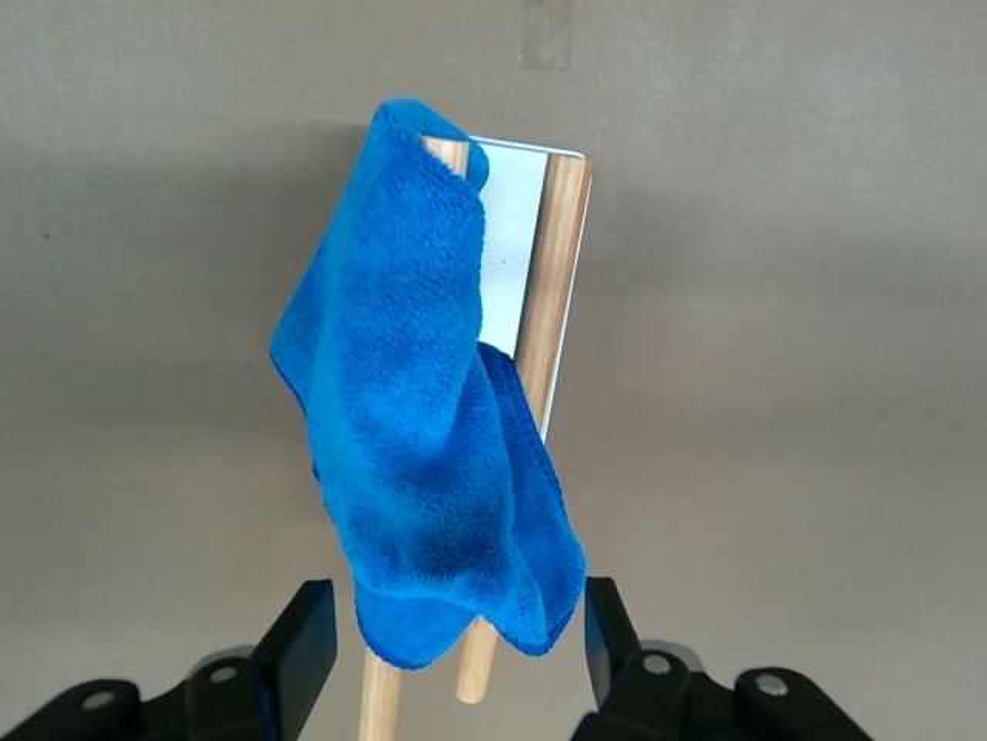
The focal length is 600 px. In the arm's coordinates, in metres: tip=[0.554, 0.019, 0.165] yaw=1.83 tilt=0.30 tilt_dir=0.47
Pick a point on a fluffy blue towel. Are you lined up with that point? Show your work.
Fluffy blue towel: at (437, 477)
Going straight down, the gripper lands at: (459, 550)
Error right in the image ≈ -0.005 m
Error up in the image ≈ 0.023 m
Image right, in the arm's axes = (cos(yaw), sin(yaw)) = (cos(1.83), sin(1.83)) = (-0.256, 0.967)
Image up, in the arm's axes = (-sin(yaw), cos(yaw)) = (-0.967, -0.256)
Move = error right × image right + error up × image up = -0.005 × (-0.256, 0.967) + 0.023 × (-0.967, -0.256) = (-0.021, -0.011) m
Goal = tip + move = (0.554, 0.019) + (-0.021, -0.011) = (0.533, 0.008) m
Length of the move = √((-0.021)² + (-0.011)²) = 0.024 m
Lined up (within 0.02 m)? 0.024 ≥ 0.02, so no
